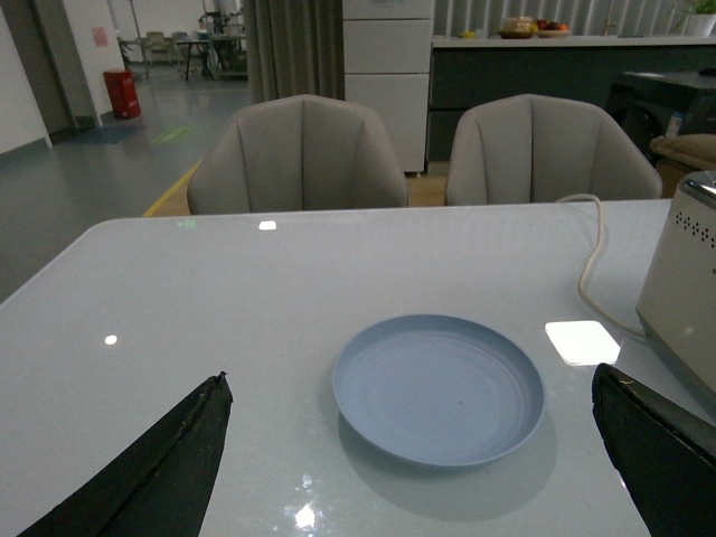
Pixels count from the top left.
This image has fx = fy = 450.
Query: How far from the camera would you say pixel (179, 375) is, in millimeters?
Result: ~470 millimeters
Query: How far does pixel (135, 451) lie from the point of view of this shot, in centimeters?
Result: ~7.4 centimeters
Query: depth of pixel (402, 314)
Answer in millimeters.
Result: ~553 millimeters
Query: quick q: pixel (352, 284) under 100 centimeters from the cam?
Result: yes
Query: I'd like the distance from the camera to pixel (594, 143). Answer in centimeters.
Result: ~100.4 centimeters
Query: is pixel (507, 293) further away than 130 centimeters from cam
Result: no
